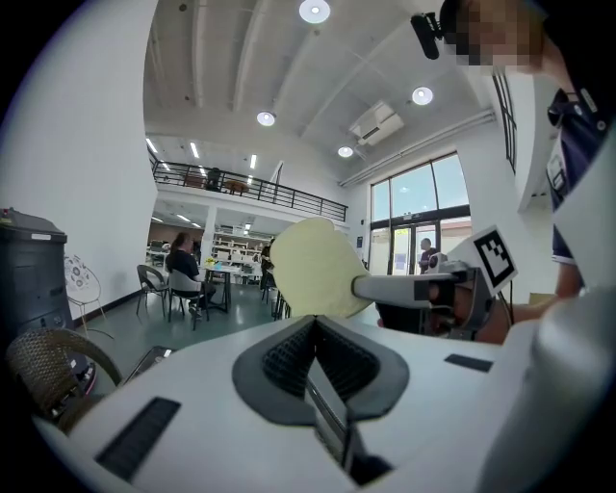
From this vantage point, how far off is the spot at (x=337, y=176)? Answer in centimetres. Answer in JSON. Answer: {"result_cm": 620.6}
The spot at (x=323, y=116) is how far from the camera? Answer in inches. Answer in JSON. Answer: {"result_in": 153.0}
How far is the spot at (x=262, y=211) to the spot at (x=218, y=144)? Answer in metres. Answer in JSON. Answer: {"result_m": 3.428}
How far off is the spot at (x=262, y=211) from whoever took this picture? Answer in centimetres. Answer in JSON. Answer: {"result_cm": 460.0}
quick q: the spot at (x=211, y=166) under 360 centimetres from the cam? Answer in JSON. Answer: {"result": false}
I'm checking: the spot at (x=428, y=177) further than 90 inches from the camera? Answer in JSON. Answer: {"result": true}
